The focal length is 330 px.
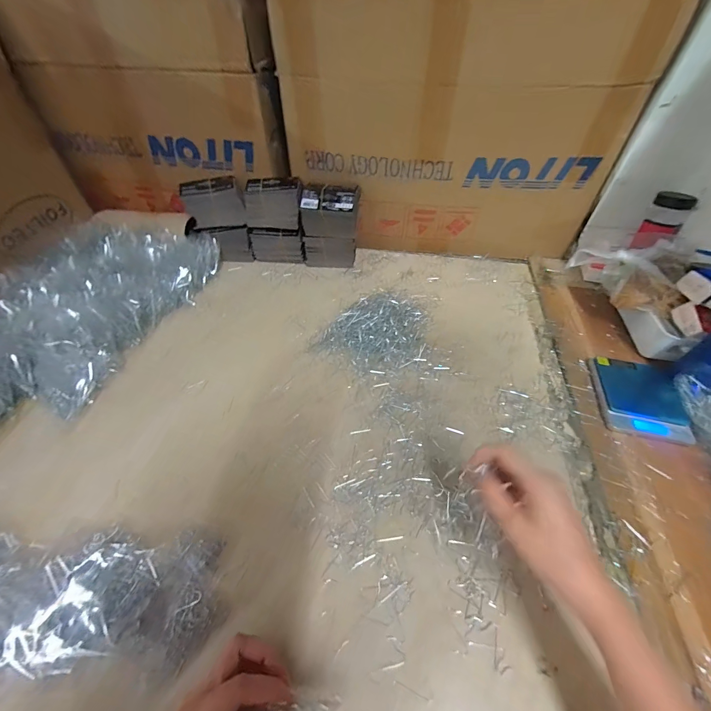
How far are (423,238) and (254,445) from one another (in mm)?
546

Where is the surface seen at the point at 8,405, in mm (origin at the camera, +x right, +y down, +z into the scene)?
(-486, 71, 459)

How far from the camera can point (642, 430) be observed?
445 millimetres

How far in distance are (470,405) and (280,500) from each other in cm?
28.6

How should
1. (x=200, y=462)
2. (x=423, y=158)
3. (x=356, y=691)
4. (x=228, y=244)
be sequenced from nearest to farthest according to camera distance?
(x=356, y=691) < (x=200, y=462) < (x=423, y=158) < (x=228, y=244)

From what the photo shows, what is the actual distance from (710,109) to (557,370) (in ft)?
1.505

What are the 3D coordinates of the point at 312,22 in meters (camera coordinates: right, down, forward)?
(-0.060, -0.471, 0.465)

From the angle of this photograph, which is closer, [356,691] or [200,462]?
[356,691]

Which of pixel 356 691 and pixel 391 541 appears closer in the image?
pixel 356 691

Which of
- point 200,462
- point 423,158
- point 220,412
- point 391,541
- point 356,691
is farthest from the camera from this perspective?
point 423,158

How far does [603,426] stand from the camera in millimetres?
452

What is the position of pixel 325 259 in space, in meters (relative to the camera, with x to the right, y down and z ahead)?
(-0.061, -0.196, 0.672)

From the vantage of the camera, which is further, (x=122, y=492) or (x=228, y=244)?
(x=228, y=244)

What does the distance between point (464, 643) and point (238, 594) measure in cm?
22.1

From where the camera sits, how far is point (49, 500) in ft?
1.286

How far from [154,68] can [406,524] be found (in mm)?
790

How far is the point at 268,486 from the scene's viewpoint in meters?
0.395

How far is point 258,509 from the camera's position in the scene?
0.379m

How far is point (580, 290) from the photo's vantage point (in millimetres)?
651

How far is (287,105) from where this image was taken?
56.0cm

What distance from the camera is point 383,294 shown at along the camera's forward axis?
526 millimetres

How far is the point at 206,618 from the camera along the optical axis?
1.019 feet

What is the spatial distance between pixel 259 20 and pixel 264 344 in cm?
48.9
